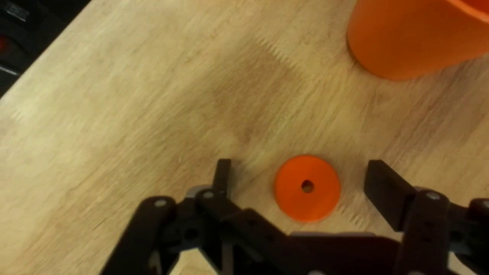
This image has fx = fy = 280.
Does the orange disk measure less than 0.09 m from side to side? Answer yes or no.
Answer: Yes.
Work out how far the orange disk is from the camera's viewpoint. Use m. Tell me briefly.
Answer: 0.155 m, roughly.
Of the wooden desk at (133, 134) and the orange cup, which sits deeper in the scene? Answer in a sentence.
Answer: It would be the wooden desk.
